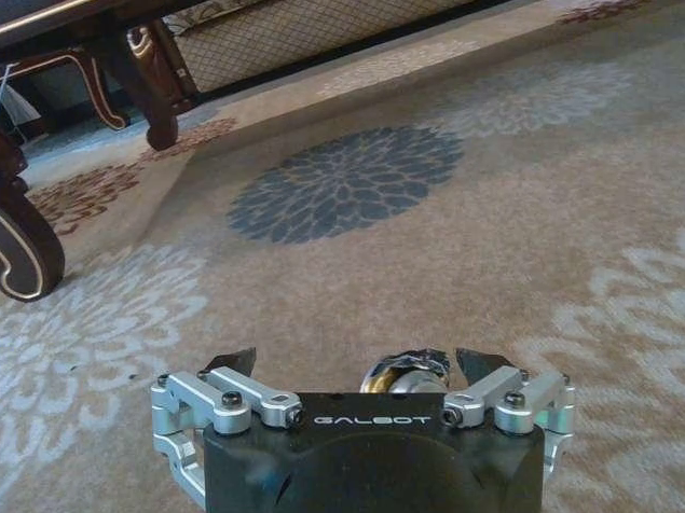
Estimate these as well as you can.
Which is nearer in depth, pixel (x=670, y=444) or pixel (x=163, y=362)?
The nearer one is pixel (x=670, y=444).

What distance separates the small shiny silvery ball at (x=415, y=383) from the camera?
That's 24.8 cm.

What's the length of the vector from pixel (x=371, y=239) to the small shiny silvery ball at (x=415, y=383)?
I'd say 26.2 cm.

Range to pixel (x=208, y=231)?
Depth: 64.7 cm.

